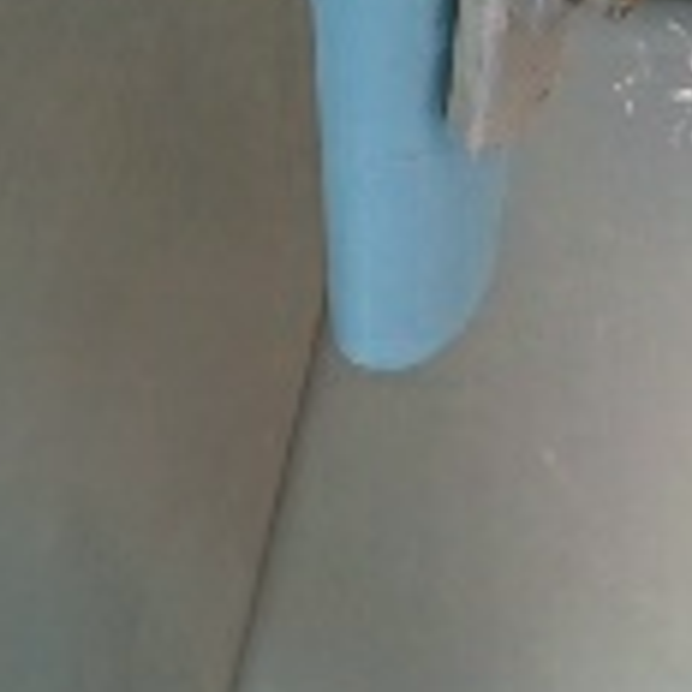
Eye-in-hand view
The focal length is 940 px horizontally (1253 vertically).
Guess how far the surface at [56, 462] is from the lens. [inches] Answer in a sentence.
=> The camera sees the surface at [56, 462] at a depth of 10.6 in.
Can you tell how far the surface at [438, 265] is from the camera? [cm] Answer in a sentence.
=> In this image, the depth of the surface at [438, 265] is roughly 17.0 cm.
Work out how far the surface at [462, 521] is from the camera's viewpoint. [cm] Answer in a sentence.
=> The range from the camera to the surface at [462, 521] is 32.3 cm.
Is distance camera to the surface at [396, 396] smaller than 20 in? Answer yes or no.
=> yes
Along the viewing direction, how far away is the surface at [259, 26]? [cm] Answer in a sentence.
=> Along the camera's viewing axis, the surface at [259, 26] is 34.7 cm out.
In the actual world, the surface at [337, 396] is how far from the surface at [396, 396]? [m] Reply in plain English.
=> Straight-line distance, the surface at [337, 396] to the surface at [396, 396]: 0.022 m.
